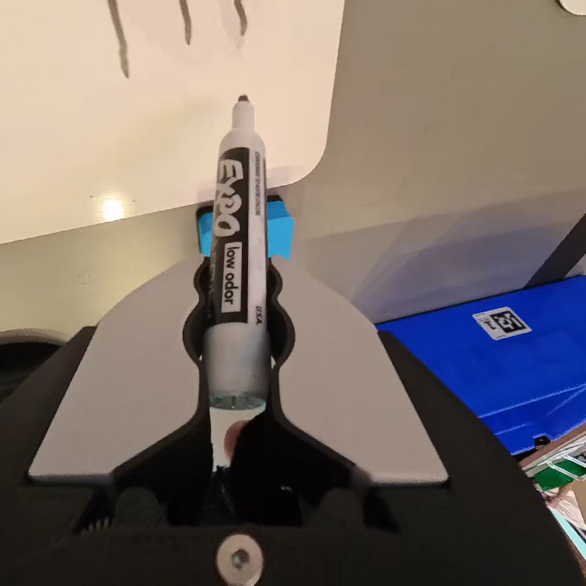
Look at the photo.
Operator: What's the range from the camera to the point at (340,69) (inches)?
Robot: Approximately 7.1 inches
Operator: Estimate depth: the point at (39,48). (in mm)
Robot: Approximately 126 millimeters
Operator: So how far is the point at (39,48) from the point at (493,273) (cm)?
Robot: Approximately 36.9 centimeters
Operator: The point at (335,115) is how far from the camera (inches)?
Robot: Approximately 7.7 inches
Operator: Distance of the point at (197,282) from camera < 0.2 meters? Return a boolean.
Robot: True
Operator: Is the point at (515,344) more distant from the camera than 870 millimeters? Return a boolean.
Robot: False
